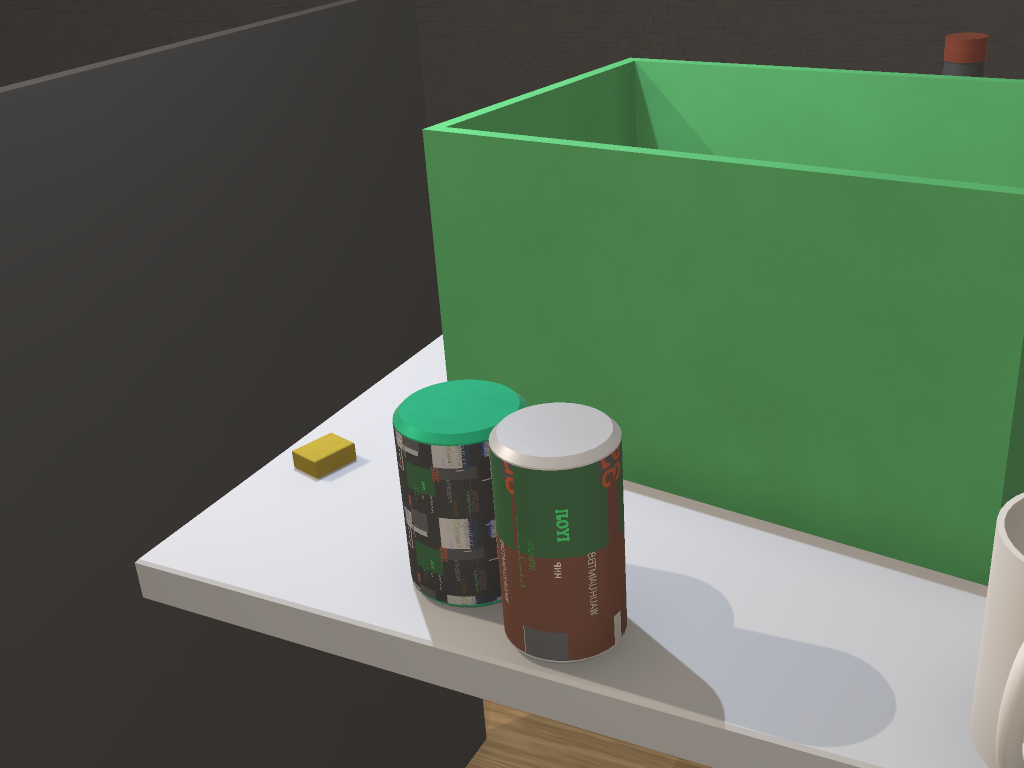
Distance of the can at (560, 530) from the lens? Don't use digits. fifty-six centimetres
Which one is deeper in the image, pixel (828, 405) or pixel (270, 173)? pixel (270, 173)
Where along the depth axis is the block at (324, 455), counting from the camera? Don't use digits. seventy-nine centimetres
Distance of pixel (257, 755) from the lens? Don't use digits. one hundred thirty centimetres
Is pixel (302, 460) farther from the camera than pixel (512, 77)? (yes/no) no
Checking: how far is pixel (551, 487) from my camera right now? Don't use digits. fifty-five centimetres
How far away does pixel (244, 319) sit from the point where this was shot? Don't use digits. one hundred seventeen centimetres
